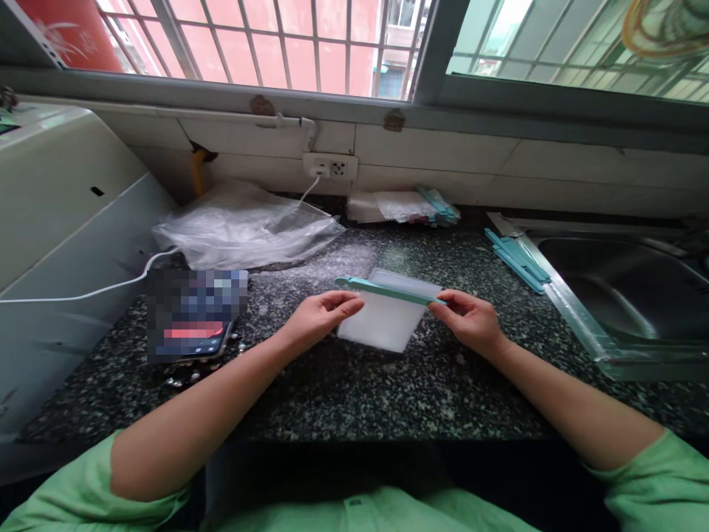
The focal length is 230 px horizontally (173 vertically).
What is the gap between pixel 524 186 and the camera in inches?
21.34

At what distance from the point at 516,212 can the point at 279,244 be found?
60.1 cm

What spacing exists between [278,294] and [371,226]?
0.272 m

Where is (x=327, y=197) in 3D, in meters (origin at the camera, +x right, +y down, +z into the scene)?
(-0.067, -0.229, 0.594)

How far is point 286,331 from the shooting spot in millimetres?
255

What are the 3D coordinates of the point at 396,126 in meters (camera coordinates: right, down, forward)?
(0.081, -0.353, 0.440)

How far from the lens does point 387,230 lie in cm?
50.8

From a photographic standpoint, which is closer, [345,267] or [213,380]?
[213,380]

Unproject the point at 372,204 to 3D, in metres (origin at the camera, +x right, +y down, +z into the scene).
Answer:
(0.039, -0.171, 0.483)

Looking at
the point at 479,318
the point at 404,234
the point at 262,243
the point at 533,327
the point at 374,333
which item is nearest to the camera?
the point at 479,318

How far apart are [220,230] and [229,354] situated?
296 mm

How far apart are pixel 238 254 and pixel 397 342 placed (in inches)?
12.18

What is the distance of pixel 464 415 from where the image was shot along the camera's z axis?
0.261 m

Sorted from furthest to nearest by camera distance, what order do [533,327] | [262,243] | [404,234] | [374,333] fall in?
[404,234] > [262,243] > [533,327] > [374,333]

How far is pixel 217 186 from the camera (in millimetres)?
542

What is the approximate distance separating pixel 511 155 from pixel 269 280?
23.54 inches

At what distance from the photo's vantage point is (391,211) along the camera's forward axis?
0.475 meters

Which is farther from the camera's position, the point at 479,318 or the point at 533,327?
the point at 533,327

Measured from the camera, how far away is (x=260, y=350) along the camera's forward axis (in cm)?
24.8

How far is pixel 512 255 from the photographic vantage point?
1.497 feet

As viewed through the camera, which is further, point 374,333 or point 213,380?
point 374,333

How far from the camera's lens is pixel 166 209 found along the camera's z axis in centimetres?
48.8

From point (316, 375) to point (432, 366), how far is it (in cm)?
14.9
